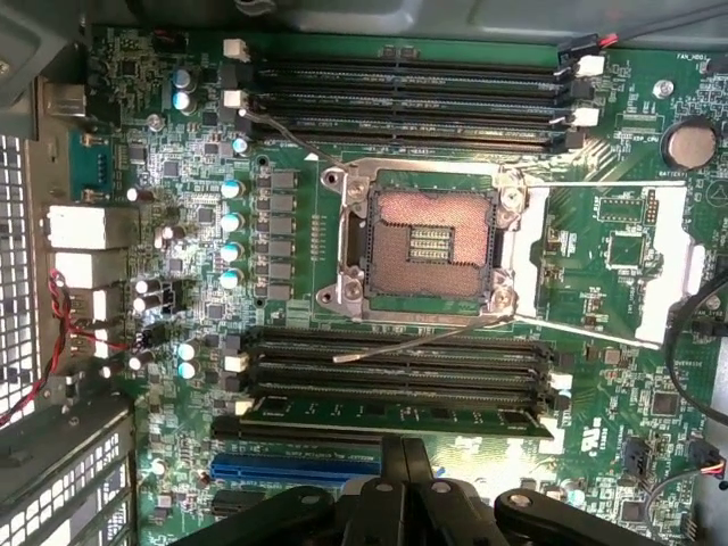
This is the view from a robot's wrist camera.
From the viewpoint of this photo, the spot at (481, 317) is 214 mm away.
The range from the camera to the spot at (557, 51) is 194 mm.
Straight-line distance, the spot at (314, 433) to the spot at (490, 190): 142 mm.
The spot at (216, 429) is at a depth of 216 mm.
